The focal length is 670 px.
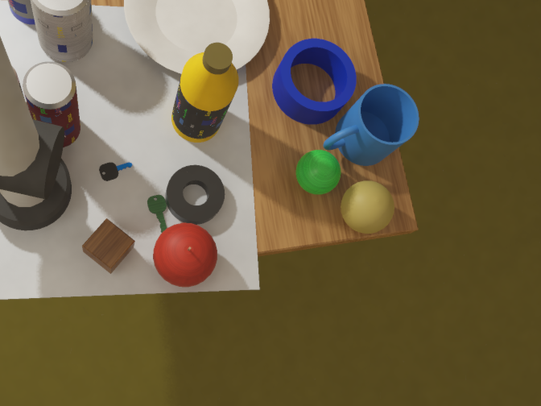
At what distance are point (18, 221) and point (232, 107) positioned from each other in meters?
0.302

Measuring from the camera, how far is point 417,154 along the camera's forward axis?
5.915ft

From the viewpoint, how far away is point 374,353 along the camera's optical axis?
164.1cm

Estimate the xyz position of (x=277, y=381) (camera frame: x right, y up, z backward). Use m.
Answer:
(0.016, -0.419, -1.570)

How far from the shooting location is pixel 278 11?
3.022 feet

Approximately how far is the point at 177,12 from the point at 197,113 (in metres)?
0.200

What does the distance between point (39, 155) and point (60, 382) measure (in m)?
0.977

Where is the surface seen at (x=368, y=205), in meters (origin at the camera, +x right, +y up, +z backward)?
(0.118, -0.002, -0.811)

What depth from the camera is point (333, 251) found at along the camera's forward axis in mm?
1680

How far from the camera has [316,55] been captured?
0.890 meters

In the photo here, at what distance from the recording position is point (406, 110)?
853 mm

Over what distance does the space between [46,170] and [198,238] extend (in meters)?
0.195

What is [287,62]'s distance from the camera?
85.1 cm

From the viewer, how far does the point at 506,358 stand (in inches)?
67.69

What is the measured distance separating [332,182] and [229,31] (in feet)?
0.822

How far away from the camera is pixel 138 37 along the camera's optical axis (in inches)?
33.25

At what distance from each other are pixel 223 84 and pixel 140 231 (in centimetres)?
21.4

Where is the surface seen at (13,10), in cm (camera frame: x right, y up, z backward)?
(-31.7, 23.6, -81.6)
